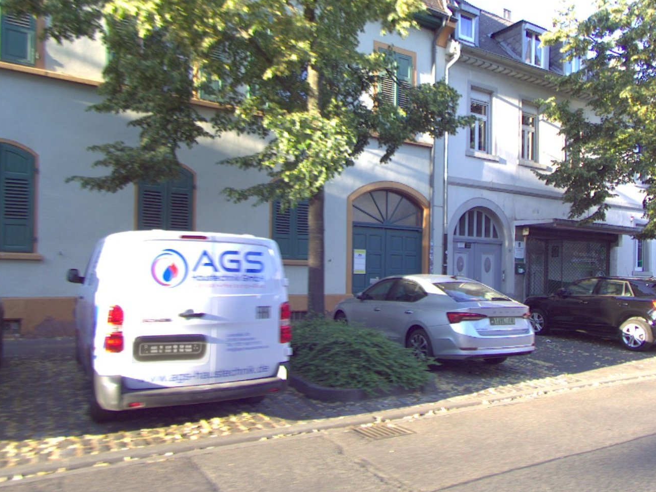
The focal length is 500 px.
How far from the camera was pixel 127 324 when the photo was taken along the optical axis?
4.39 meters

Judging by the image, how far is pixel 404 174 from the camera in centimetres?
1482

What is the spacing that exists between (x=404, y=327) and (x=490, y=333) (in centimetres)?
153

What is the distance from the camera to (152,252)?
453 cm

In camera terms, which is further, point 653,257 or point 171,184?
point 653,257

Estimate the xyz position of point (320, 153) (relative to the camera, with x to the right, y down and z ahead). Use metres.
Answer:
(-0.10, -1.23, 7.02)

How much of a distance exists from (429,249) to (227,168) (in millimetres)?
6521

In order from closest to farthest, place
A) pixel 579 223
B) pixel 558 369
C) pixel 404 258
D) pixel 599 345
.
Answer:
pixel 558 369
pixel 599 345
pixel 404 258
pixel 579 223

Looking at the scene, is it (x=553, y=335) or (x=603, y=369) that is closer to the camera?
(x=603, y=369)

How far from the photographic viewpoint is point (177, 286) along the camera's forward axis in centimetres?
457

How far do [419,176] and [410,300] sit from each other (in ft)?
25.2

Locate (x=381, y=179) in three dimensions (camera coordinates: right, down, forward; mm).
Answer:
(1546, -1826, 14435)

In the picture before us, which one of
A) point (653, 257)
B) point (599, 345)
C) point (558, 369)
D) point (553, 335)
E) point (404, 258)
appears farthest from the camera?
point (653, 257)

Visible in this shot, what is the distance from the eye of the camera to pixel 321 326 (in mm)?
7157

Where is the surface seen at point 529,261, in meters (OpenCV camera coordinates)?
(7.59, 0.58, 18.47)

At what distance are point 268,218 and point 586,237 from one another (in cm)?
1323

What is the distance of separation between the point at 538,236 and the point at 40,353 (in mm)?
16587

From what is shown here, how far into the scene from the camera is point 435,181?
1534 centimetres

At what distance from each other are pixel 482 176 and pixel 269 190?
10.1m

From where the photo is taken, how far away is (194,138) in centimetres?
970

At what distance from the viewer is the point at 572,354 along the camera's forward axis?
8.86 meters

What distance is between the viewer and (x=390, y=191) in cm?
1729
